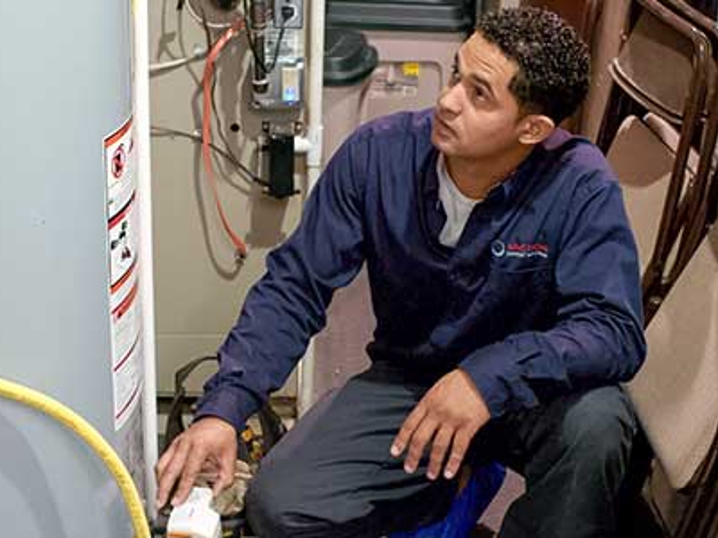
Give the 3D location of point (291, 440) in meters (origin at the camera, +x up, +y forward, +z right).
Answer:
(-0.29, 1.93, -0.11)

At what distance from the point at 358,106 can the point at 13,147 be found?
267 centimetres

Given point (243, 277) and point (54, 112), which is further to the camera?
point (243, 277)

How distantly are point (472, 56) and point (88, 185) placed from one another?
2.78 feet

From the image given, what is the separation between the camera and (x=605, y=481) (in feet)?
5.60

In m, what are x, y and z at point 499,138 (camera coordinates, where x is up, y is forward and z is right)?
(0.21, 1.81, 0.22)

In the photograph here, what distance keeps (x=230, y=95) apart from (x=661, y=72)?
92 cm

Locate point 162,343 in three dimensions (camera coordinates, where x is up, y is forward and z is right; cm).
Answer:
(-17, 261, -46)

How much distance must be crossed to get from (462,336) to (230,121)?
0.82m

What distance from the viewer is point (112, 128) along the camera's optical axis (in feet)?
3.74

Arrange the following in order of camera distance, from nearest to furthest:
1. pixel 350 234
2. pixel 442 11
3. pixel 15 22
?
pixel 15 22 < pixel 350 234 < pixel 442 11

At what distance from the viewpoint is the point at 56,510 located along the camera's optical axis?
120cm

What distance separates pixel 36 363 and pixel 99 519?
0.22m

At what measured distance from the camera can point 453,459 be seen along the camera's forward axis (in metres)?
1.58

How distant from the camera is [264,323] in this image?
175 centimetres

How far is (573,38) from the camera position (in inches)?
71.3

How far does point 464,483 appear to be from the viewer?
1913 mm

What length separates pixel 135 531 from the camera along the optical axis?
1285 mm

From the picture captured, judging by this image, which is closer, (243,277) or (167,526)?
(167,526)

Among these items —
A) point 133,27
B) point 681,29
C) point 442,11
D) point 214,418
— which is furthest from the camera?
point 442,11

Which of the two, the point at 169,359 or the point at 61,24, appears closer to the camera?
the point at 61,24

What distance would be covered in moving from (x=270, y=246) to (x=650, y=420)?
0.99 meters

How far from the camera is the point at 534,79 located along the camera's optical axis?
1.78 m
